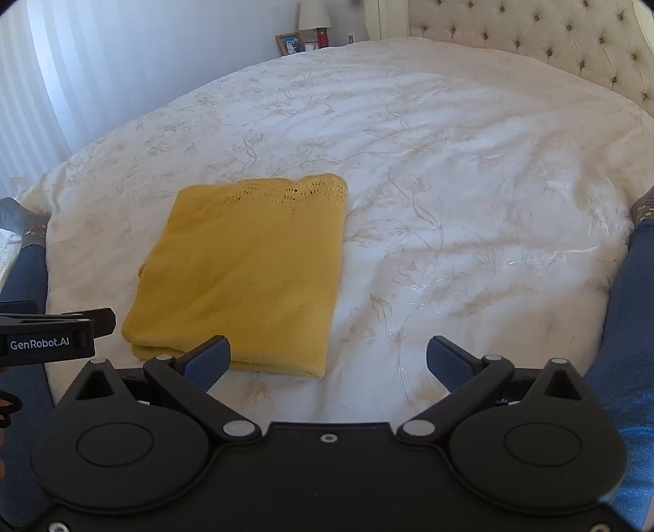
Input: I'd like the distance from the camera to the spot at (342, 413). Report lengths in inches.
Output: 8.1 inches.
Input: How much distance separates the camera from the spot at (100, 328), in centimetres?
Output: 15.2 centimetres.
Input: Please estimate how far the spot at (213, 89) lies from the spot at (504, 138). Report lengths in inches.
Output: 32.8 inches.
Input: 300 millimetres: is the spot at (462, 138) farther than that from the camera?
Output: Yes.
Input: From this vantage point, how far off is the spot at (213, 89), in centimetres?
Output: 79.3 centimetres.
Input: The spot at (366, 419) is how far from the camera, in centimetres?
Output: 20.2 centimetres.
